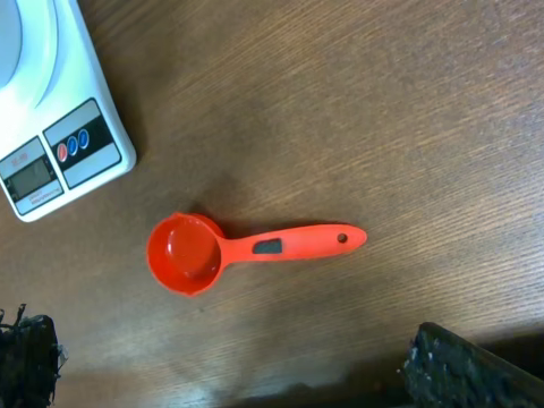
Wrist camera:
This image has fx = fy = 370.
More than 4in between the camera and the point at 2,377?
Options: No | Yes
No

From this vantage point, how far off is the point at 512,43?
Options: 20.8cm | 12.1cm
20.8cm

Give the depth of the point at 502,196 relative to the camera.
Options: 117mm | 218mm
218mm

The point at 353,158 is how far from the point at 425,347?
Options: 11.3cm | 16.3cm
16.3cm

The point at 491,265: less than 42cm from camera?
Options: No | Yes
Yes

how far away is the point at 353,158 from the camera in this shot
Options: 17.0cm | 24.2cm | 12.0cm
24.2cm

